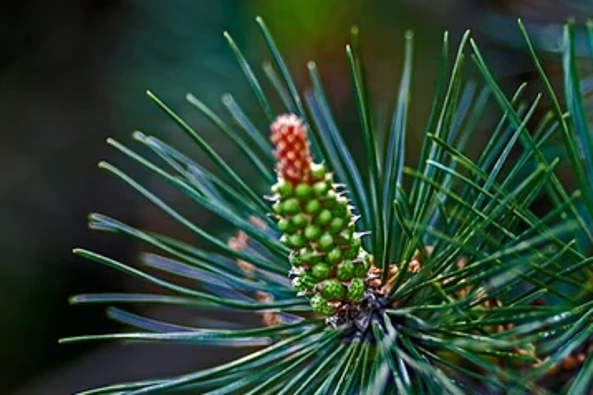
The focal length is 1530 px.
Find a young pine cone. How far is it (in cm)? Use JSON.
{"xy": [315, 224], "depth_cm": 30.5}
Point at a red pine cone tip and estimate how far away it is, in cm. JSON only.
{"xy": [290, 148], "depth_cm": 29.8}
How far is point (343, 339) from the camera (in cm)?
32.2
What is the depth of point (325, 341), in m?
0.317
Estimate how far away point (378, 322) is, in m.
0.319
